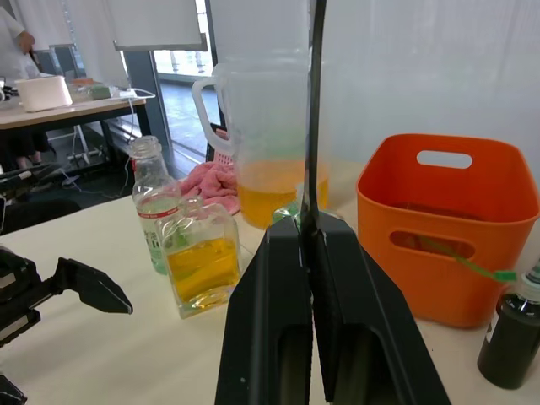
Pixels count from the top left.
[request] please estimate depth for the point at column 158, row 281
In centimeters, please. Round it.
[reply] 47 centimeters.
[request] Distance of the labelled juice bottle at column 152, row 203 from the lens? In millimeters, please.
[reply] 435 millimeters.
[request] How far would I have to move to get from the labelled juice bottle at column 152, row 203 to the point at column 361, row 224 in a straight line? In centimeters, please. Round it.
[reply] 26 centimeters.
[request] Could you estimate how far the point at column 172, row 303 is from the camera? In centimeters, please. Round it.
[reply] 43 centimeters.
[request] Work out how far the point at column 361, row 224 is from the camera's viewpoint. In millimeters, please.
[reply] 371 millimeters.
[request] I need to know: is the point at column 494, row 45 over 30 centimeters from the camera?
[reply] Yes.
